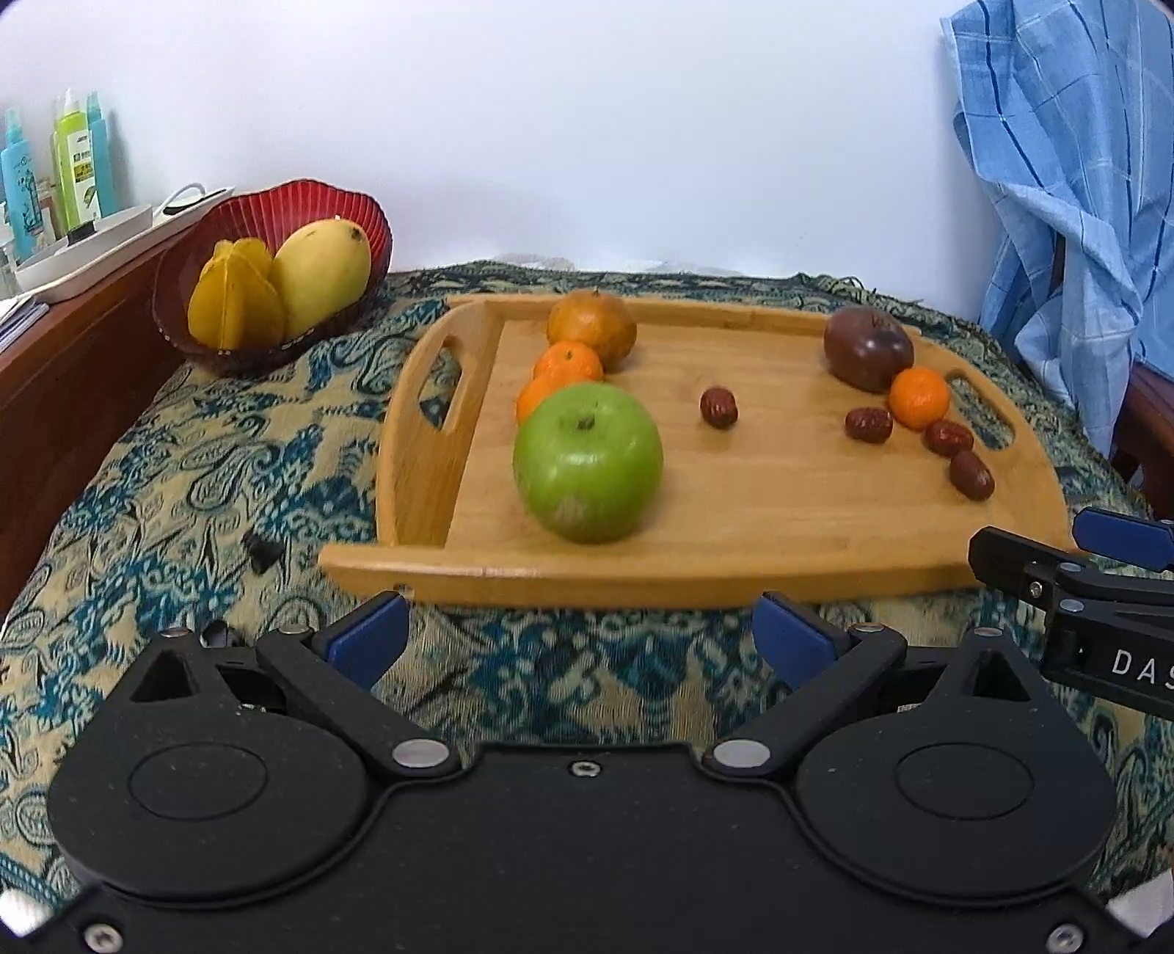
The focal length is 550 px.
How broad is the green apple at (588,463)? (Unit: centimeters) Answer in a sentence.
The estimated width of the green apple at (588,463) is 5.6 centimeters.
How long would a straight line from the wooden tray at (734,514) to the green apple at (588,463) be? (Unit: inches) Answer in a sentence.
The wooden tray at (734,514) and the green apple at (588,463) sit about 3.3 inches from each other.
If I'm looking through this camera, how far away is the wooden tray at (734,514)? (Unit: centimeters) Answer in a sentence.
The wooden tray at (734,514) is at a depth of 23.6 centimeters.
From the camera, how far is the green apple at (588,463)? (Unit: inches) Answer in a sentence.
From where the picture was taken, the green apple at (588,463) is about 7.5 inches away.
